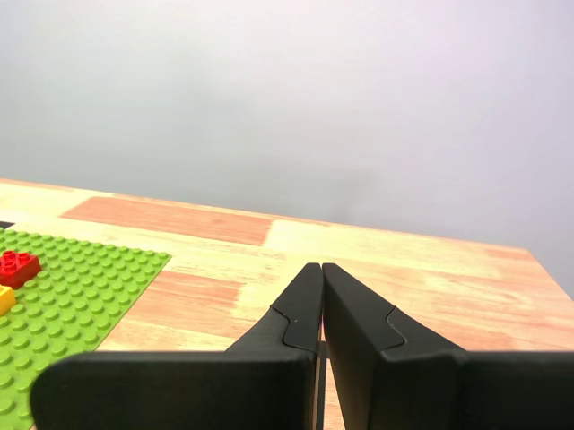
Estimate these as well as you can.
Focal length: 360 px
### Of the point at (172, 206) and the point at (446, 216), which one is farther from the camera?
point at (446, 216)

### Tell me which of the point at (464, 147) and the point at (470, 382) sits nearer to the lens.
point at (470, 382)

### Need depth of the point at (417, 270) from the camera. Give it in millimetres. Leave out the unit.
430

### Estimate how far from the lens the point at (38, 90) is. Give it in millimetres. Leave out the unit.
1018

